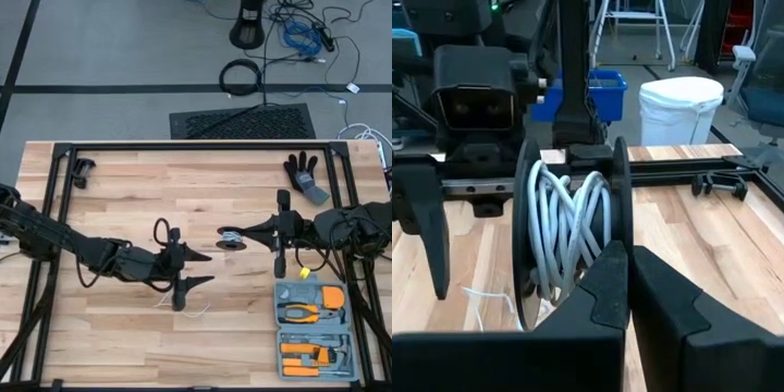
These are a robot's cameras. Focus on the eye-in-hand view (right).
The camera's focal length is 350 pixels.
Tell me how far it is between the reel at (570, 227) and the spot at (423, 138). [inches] The actual distance between the reel at (570, 227) and the spot at (423, 138) is close to 105.8 inches.
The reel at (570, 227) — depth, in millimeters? From the lens, the reel at (570, 227) is about 125 millimeters away.
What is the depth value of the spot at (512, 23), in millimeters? The range from the camera to the spot at (512, 23) is 353 millimeters.
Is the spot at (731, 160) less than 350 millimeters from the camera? no
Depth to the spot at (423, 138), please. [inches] Looking through the camera, the spot at (423, 138) is about 99.0 inches away.
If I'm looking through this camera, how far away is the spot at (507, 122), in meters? The spot at (507, 122) appears at a camera distance of 0.235 meters.
